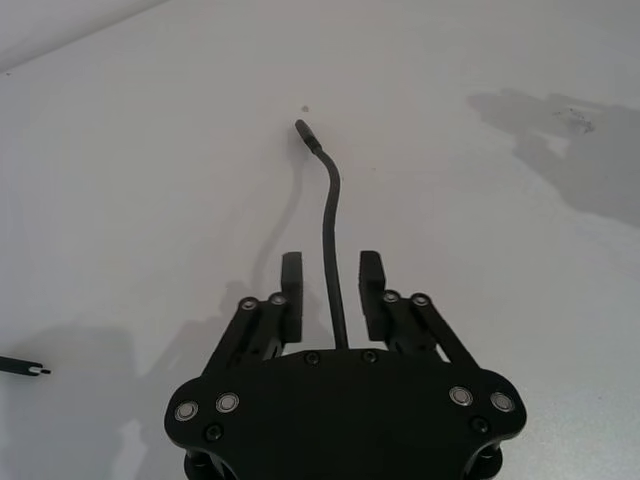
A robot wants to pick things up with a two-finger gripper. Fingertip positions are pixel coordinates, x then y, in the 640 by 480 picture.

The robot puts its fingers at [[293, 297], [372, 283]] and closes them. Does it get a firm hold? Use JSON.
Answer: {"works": true}

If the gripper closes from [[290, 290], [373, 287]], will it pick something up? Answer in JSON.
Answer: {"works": true}

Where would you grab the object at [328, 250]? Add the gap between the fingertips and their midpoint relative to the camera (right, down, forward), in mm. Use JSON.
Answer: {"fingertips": [[279, 281], [383, 278]], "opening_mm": 54, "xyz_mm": [6, 18, 203]}

